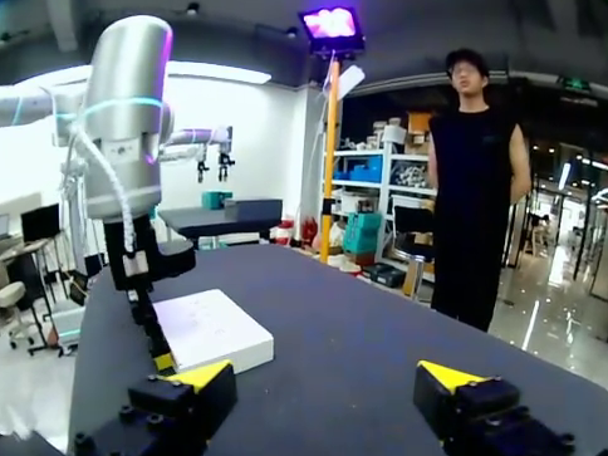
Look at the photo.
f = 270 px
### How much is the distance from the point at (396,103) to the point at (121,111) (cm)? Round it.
approximately 386 cm

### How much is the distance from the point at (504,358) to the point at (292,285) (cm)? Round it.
approximately 52 cm

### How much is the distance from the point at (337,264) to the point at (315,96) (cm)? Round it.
approximately 262 cm

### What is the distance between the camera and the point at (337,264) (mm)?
approximately 2791 mm

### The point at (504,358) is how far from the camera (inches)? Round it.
approximately 13 in

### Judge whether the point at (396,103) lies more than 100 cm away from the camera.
yes

